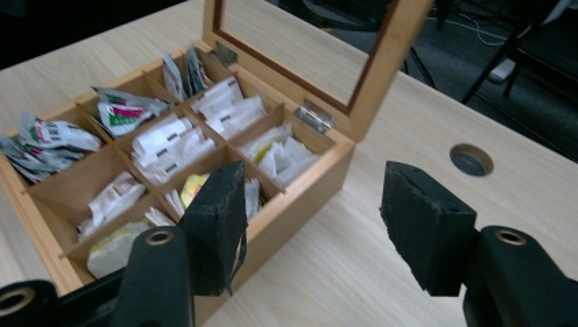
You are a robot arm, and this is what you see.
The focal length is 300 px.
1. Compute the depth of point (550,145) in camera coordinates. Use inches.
Approximately 46.5 inches.
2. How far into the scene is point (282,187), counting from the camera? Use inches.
Close to 9.5 inches.
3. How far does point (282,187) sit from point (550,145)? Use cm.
Straight line: 141.8 centimetres.
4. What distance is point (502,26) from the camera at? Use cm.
172.5 centimetres or so.
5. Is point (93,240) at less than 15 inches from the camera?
Yes
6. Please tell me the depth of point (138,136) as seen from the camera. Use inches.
Approximately 10.4 inches.
